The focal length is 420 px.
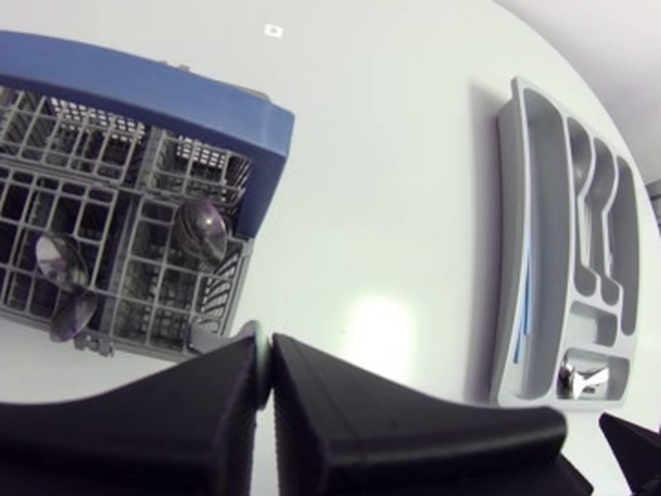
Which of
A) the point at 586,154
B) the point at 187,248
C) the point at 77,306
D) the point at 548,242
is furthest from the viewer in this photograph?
the point at 586,154

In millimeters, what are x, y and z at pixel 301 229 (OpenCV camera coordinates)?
(-24, -15, 338)

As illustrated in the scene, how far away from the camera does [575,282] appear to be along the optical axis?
447mm

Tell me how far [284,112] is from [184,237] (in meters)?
0.085

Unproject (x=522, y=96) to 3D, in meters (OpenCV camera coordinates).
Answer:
(0.225, -0.168, 0.416)

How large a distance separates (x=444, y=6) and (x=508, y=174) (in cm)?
26.2

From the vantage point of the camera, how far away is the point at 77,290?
0.505 feet

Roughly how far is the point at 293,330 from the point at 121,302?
0.168 m

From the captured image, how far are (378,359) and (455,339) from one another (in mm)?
86

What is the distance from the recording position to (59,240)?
0.146 meters

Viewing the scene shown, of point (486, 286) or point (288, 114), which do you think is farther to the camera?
point (486, 286)

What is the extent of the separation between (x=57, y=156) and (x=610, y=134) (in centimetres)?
80.8

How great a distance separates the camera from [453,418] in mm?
49

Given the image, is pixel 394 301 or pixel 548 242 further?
pixel 548 242

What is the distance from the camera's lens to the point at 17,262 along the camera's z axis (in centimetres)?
15.3

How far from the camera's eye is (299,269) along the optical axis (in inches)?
13.01

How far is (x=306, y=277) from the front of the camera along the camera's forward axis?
0.331 meters

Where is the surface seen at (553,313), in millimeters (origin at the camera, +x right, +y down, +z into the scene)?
(245, 71, 402)

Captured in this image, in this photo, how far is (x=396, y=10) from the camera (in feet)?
1.481

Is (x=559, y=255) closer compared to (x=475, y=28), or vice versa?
(x=559, y=255)

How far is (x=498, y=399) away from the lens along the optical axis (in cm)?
34.6

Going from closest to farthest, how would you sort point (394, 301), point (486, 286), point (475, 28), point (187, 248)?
point (187, 248) < point (394, 301) < point (486, 286) < point (475, 28)

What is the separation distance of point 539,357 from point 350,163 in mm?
288
